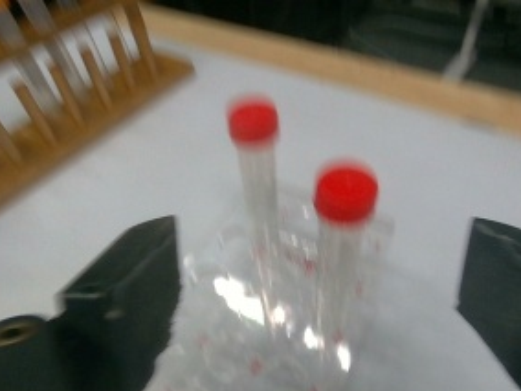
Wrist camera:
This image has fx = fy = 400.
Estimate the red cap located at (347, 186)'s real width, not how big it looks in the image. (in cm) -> It measures about 2.0 cm.
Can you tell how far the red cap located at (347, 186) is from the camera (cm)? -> About 13.1 cm from the camera.
